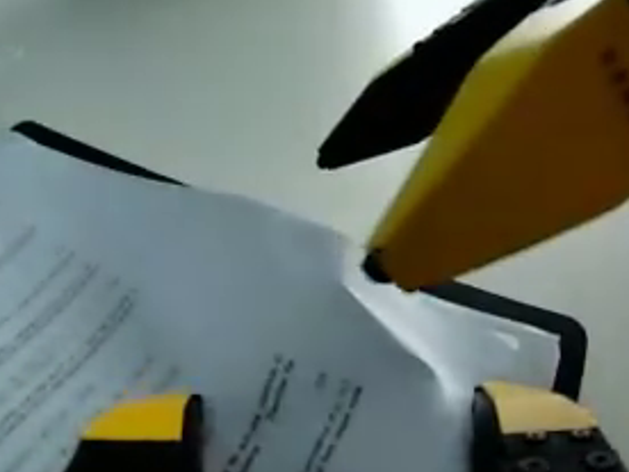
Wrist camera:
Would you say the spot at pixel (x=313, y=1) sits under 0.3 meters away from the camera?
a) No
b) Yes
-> a)
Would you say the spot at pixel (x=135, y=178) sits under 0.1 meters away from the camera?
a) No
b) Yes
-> a)
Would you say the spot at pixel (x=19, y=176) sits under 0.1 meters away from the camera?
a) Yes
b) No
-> b)
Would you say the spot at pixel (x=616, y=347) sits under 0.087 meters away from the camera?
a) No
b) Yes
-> a)
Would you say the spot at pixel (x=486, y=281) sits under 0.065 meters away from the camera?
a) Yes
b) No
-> b)
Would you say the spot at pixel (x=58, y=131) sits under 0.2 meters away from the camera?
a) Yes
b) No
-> b)
